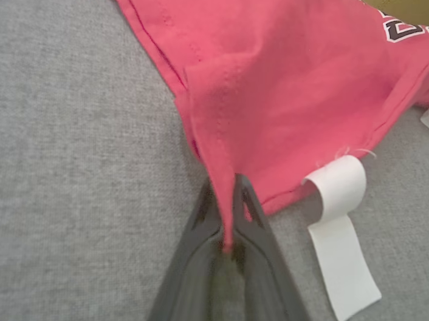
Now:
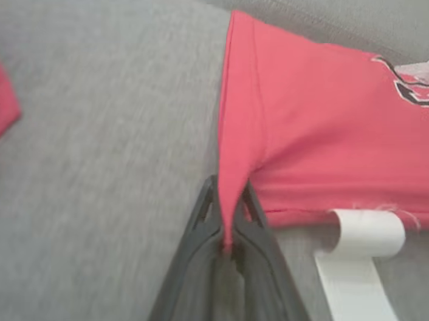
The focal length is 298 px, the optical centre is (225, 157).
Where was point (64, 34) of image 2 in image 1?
out of view
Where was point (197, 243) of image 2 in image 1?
on the gripper
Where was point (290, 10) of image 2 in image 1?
out of view
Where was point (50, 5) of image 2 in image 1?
out of view
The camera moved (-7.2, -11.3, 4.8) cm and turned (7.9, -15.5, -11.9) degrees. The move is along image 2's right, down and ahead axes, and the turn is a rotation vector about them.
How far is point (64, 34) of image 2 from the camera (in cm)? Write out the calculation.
Match in image 1: out of view, so can't triangulate
Estimated depth ≈ 14.3 cm
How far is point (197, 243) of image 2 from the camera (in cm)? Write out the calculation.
Match in image 1: it moves with the camera, so can't triangulate
Estimated depth ≈ 7.3 cm
